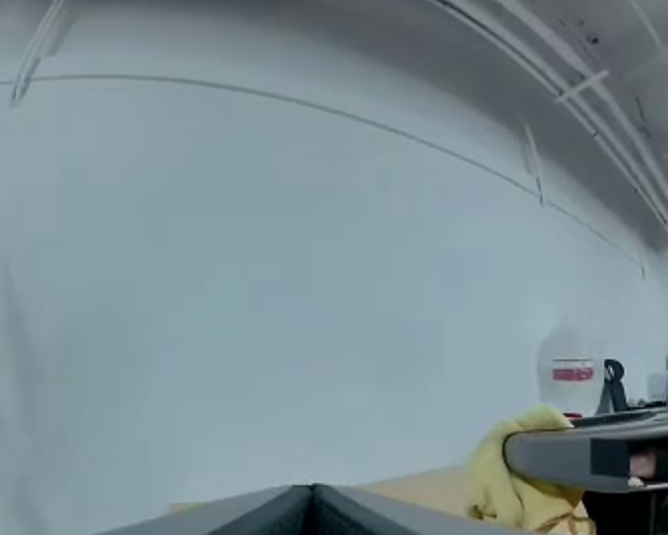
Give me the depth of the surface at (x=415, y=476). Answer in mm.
Its depth is about 935 millimeters.
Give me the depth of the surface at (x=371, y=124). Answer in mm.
Its depth is about 1391 millimeters.
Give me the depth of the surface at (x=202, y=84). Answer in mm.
Its depth is about 1111 millimeters.
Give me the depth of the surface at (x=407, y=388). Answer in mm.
Its depth is about 1053 millimeters.
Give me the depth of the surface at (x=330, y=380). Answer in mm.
Its depth is about 942 millimeters.
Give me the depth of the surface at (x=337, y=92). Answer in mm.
Its depth is about 1376 millimeters.
